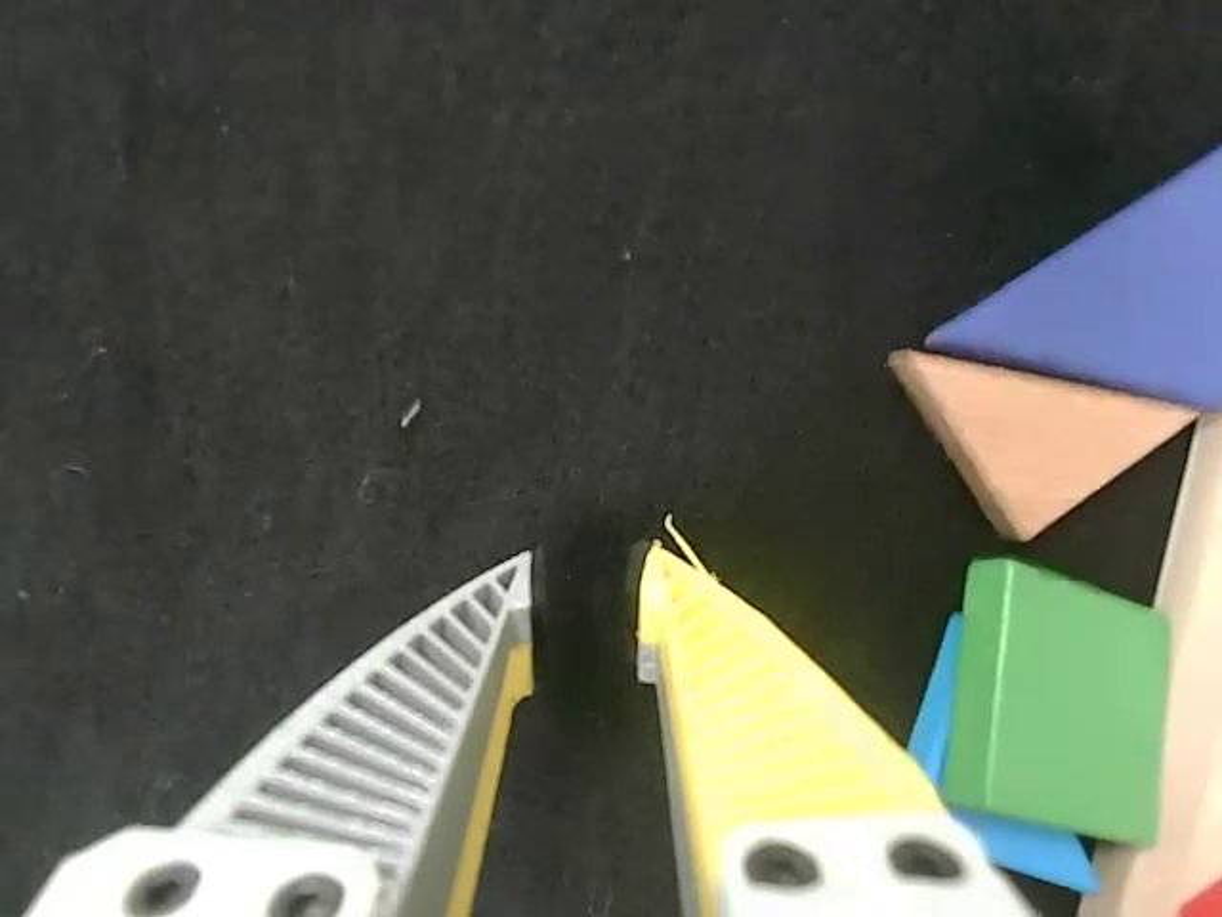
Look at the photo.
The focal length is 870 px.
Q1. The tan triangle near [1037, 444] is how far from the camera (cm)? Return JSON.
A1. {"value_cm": 13.2}

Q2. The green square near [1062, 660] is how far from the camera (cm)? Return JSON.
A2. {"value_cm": 13.0}

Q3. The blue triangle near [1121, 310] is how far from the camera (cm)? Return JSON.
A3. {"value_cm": 13.6}

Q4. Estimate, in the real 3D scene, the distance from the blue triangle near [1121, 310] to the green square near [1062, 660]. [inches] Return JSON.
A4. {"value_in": 2.2}

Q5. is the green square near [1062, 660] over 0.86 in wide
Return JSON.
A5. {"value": true}

